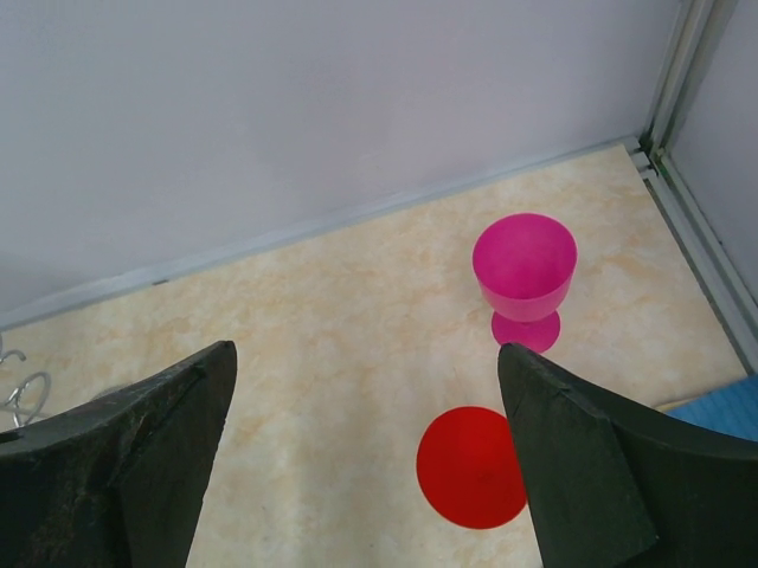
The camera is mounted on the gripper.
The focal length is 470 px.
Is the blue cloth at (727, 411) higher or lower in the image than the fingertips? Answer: lower
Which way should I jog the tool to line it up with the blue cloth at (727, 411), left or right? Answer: right
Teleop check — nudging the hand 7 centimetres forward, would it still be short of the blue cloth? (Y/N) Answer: Y
